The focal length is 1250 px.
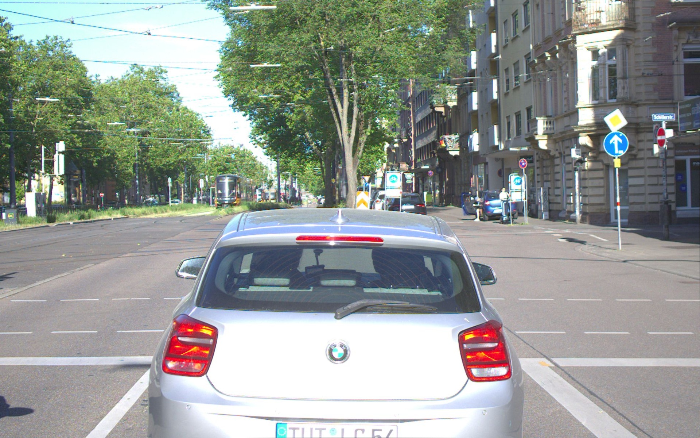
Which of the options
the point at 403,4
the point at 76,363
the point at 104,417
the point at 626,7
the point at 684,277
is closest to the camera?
the point at 104,417

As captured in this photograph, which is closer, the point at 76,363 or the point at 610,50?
the point at 76,363

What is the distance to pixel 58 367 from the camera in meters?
10.7

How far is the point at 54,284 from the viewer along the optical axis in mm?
19707

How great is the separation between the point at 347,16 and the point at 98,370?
54.8 m

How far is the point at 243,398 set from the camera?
5328 mm

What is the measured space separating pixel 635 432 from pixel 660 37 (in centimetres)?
4308

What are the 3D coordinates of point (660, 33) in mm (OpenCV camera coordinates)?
(12290, -7055, 49080)

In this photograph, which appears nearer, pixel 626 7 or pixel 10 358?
pixel 10 358

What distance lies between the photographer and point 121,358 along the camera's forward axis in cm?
1125

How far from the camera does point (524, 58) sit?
70615 millimetres

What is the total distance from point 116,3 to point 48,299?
27.1 m

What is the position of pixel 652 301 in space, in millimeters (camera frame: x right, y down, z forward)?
(4250, 1200, 17408)

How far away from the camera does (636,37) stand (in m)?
48.7

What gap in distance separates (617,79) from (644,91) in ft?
3.85

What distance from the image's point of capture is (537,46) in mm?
65437

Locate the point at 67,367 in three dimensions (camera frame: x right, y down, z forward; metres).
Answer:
(-2.42, 1.31, 10.76)

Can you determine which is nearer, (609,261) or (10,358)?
(10,358)

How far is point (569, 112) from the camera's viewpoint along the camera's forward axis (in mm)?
57426

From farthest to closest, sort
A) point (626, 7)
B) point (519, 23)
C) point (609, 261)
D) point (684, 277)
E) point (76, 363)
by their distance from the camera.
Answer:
point (519, 23) → point (626, 7) → point (609, 261) → point (684, 277) → point (76, 363)

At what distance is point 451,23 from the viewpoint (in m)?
65.3

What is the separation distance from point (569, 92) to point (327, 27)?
48.4 feet

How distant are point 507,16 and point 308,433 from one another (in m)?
75.3
